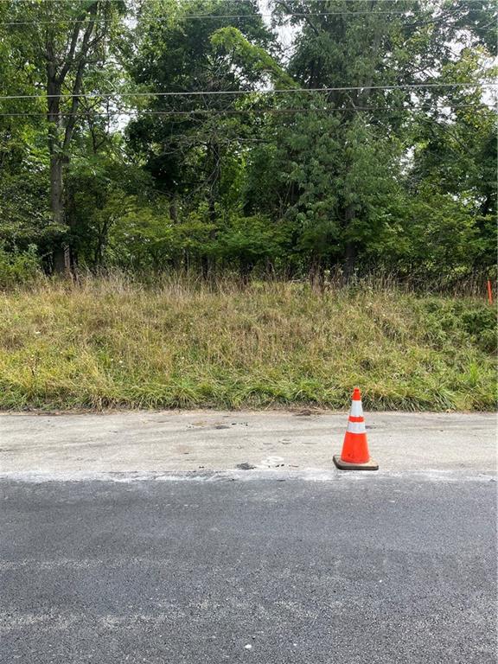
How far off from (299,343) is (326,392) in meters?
1.69

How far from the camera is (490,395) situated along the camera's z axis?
636cm

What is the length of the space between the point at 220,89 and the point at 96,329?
1082 cm

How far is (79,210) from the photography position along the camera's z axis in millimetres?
17109

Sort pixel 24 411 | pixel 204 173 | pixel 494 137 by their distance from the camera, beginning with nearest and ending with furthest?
1. pixel 24 411
2. pixel 494 137
3. pixel 204 173

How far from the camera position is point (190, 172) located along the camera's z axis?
1686 cm

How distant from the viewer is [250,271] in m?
13.5

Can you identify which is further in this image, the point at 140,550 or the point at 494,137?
the point at 494,137

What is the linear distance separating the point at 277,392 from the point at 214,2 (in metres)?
15.4

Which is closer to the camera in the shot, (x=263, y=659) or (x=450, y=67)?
(x=263, y=659)

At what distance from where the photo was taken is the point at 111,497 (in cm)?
331

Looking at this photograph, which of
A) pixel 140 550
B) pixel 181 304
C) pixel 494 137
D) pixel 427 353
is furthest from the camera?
pixel 494 137

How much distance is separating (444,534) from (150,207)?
1441 cm

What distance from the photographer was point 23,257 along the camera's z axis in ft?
42.6

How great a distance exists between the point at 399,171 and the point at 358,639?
1210 cm

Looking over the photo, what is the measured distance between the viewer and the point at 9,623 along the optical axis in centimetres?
205

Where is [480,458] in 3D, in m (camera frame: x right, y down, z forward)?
(2.16, 1.18, 4.11)

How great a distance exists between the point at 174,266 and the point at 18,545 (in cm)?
1163

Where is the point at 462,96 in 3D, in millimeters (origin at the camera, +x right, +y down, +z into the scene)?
(6450, -7130, 13328)

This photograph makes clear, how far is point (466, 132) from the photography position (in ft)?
43.5

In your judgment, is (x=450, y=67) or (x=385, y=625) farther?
(x=450, y=67)

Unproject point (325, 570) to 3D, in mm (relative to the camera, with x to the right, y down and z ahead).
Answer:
(424, 1318, 2438)

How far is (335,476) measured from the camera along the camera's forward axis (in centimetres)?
366
